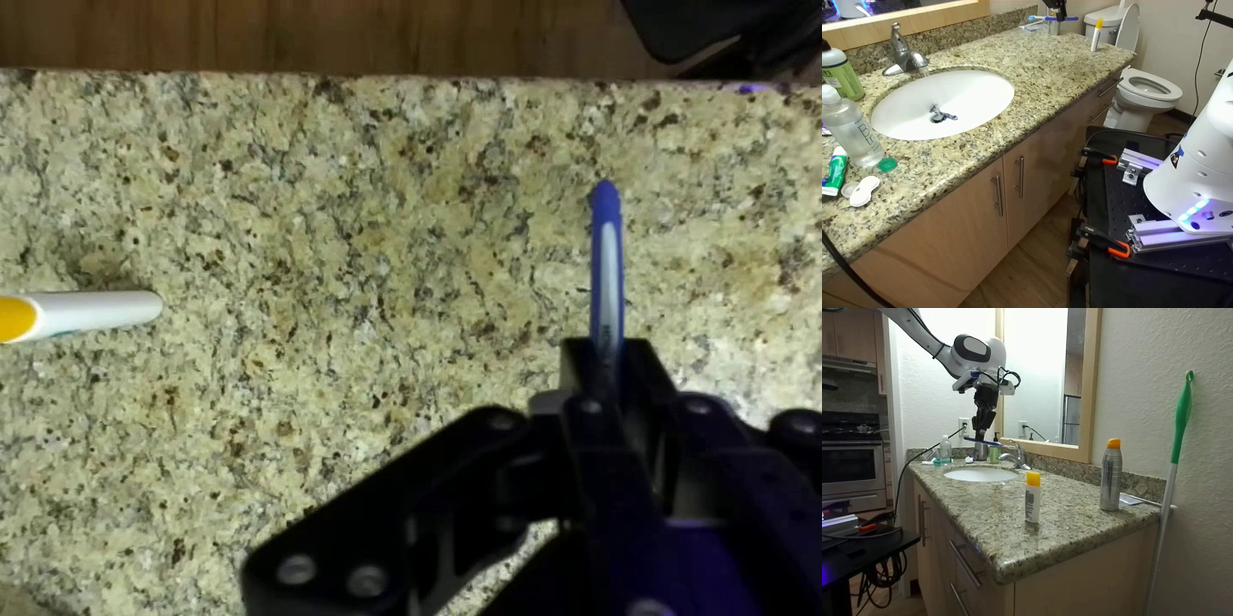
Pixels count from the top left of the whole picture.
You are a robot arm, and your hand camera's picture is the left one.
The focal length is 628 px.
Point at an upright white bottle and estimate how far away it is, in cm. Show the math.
Location: (99, 313)
Edge pixels: (55, 293), (58, 335)
Size in the image = √((58 − 55)² + (335 − 293)²) = 42 px
Real size ≈ 2.1 cm
Depth = focal length × real size ÷ size in the image = 628 × 2.1 ÷ 42 = 31.4 cm
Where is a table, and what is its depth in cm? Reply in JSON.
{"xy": [337, 214], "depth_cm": 35.9}
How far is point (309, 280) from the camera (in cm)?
36.5
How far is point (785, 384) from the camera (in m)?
0.320
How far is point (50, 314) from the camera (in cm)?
30.3
